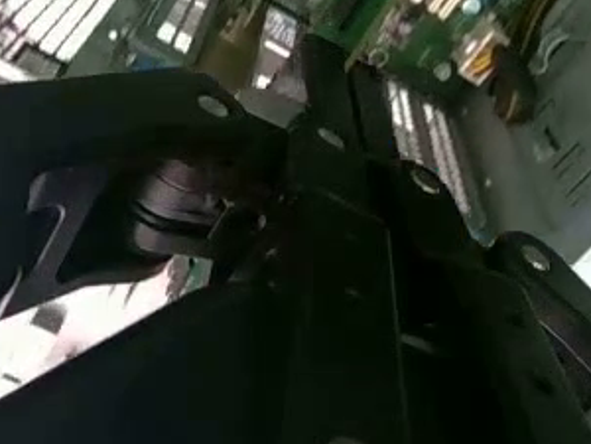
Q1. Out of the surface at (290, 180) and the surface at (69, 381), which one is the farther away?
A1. the surface at (290, 180)

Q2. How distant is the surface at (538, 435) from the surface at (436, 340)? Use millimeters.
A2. 23 mm

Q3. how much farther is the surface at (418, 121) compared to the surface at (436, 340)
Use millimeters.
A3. 240 mm

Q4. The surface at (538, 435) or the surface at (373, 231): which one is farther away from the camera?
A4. the surface at (373, 231)

